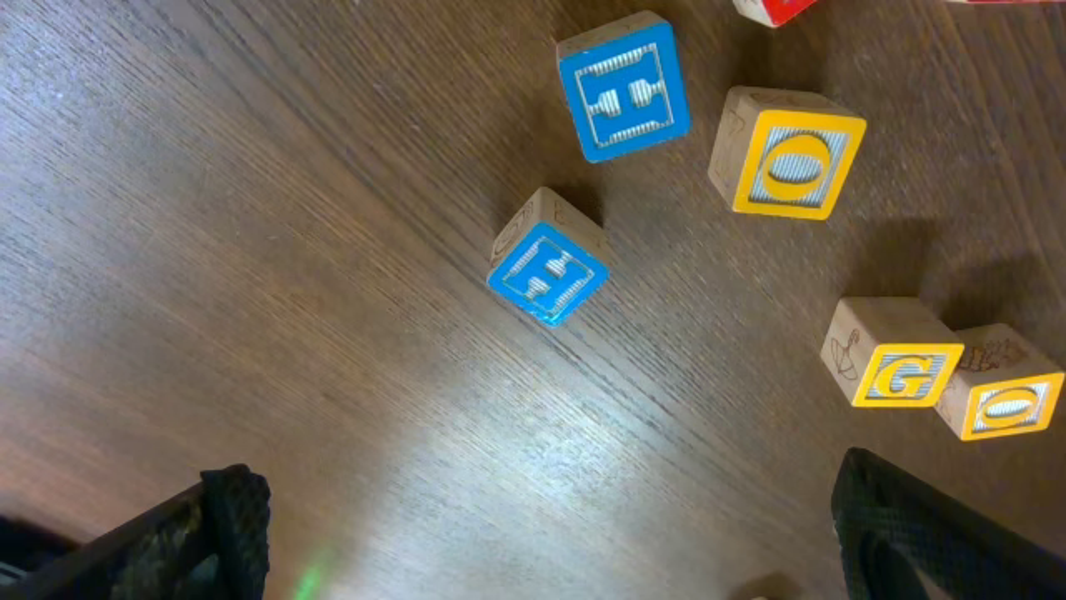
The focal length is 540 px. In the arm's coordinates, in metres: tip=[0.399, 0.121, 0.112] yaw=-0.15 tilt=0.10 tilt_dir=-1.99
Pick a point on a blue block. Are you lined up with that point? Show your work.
Blue block: at (550, 274)
Spot straight below the gripper: (540, 257)
Offset right in the picture ≈ 0.004 m
Offset up in the picture ≈ -0.006 m
Picture right, in the arm's axes = (cos(yaw), sin(yaw)) = (cos(-0.15), sin(-0.15)) = (0.989, -0.149)
Picture up, in the arm's axes = (-sin(yaw), cos(yaw)) = (0.149, 0.989)
Move = offset right × picture right + offset up × picture up = 0.004 × (0.989, -0.149) + (-0.006) × (0.149, 0.989) = (0.003, -0.007) m
New position = tip + move = (0.399, 0.121) + (0.003, -0.007) = (0.402, 0.114) m
Distance to move = √(0.003² + (-0.007)²) = 0.008 m
Lined up (within 0.02 m)? 0.008 < 0.02, so yes
